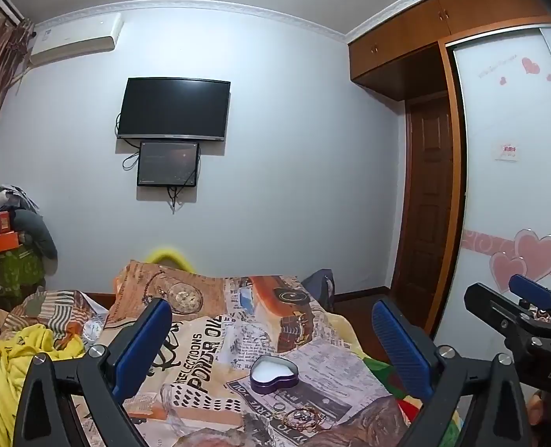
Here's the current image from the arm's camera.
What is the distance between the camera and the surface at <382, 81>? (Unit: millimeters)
1684

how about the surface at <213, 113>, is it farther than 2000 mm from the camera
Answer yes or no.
No

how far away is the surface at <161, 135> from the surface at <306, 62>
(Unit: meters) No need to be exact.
1.27

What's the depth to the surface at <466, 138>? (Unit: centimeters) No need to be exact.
93

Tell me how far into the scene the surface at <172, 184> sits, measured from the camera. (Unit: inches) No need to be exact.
55

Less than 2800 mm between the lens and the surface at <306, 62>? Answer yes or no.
Yes

